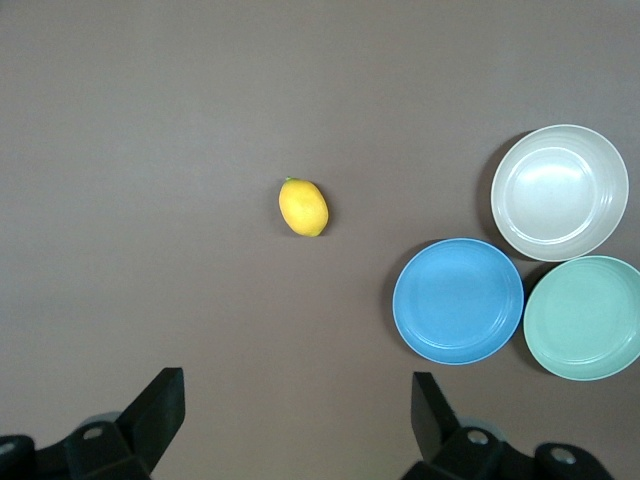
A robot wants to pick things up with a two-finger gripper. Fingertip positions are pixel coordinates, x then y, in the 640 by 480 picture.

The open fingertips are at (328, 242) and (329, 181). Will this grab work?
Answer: No

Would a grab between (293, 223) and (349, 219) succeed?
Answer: No

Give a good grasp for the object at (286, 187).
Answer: [[275, 208], [331, 204]]

